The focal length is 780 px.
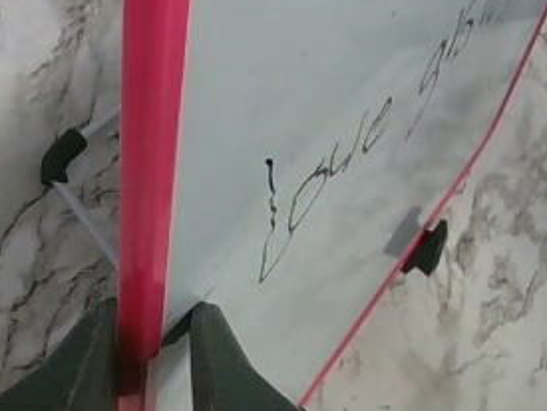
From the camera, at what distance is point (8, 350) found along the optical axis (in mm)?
287

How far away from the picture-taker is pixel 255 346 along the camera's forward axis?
0.668 feet

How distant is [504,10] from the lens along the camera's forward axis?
29.4 centimetres

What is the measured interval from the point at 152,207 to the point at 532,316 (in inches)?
17.80

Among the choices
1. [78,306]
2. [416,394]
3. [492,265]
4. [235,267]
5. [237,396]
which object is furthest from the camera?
[492,265]

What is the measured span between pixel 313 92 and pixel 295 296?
0.085 metres

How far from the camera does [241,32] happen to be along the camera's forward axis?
108 mm

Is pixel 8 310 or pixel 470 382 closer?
pixel 8 310

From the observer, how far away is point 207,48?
10.1 cm

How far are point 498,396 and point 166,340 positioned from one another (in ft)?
1.251

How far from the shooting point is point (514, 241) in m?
0.521

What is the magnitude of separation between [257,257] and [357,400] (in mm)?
253

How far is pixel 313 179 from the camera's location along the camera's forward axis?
0.578ft

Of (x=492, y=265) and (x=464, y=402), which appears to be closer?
(x=464, y=402)

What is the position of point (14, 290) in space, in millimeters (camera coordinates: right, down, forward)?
(-100, 33, 293)

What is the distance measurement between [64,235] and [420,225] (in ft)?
0.560

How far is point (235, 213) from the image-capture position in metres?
0.141

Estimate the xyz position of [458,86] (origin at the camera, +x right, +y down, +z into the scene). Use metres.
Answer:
(0.065, -0.042, 0.287)

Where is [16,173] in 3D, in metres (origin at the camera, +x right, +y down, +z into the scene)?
(-0.103, -0.013, 0.304)

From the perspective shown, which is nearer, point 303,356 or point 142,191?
point 142,191

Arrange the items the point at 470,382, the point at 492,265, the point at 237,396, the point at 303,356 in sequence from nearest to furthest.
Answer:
the point at 237,396, the point at 303,356, the point at 470,382, the point at 492,265

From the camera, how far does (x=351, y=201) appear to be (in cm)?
22.3

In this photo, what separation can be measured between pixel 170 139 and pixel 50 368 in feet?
0.116
